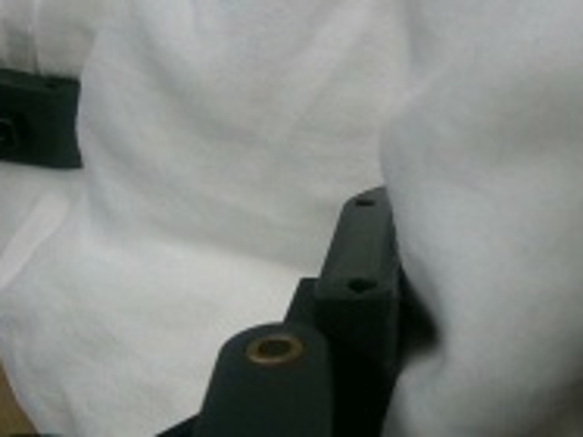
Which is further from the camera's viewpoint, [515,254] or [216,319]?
[216,319]

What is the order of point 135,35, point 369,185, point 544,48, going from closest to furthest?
point 544,48 → point 369,185 → point 135,35

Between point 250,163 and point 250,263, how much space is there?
0.063ft

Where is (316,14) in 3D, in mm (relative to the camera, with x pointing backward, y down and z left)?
(-124, -37, -5)

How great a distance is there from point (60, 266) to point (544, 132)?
0.425 feet

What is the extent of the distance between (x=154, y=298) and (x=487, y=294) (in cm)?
8.6

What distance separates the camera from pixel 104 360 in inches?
5.65

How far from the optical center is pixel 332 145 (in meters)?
0.120

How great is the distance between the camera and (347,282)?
0.080 m

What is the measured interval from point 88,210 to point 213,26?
5.8 centimetres

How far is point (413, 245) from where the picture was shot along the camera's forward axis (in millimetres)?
81

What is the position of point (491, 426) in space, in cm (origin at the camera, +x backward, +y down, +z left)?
(-7.0, 2.2, -2.1)

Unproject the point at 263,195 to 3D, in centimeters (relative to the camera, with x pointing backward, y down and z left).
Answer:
(-13.2, -0.4, 0.5)

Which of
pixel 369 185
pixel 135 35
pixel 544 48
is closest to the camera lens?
pixel 544 48

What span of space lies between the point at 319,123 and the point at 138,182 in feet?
0.161

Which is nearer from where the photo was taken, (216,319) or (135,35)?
(216,319)

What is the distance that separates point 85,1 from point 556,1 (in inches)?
5.63

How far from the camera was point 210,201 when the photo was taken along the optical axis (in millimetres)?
140

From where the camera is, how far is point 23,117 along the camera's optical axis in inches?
7.26

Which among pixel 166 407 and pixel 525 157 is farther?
pixel 166 407

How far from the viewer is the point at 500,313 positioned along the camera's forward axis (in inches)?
2.68

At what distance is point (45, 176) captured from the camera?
189 millimetres

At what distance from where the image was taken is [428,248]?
7.8 centimetres
